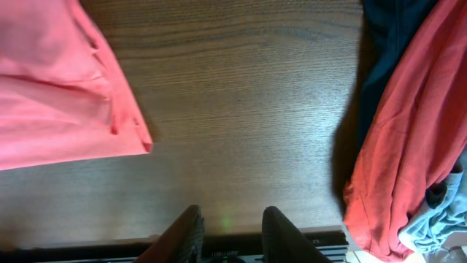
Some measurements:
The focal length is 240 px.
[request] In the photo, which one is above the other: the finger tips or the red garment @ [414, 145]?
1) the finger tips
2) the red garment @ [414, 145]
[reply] 2
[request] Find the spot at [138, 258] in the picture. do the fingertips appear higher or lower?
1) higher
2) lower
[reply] 1
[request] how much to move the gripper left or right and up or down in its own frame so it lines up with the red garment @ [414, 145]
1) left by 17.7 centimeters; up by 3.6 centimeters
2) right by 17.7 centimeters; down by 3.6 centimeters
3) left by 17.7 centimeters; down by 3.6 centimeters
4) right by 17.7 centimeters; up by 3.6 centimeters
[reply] 2
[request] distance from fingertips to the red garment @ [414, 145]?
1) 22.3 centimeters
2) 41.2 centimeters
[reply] 1
